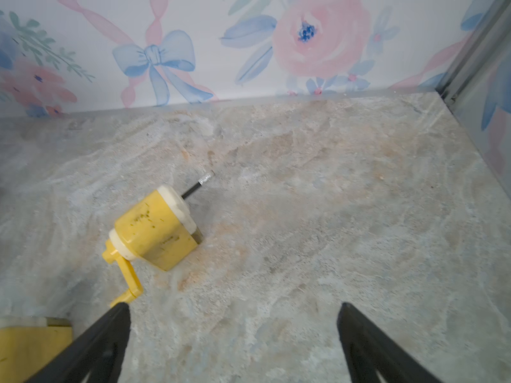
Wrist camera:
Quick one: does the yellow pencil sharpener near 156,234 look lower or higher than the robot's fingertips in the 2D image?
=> higher
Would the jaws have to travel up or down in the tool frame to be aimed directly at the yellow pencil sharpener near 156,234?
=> down
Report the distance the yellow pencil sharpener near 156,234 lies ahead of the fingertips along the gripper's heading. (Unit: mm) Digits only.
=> 98
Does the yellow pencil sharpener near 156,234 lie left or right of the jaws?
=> left
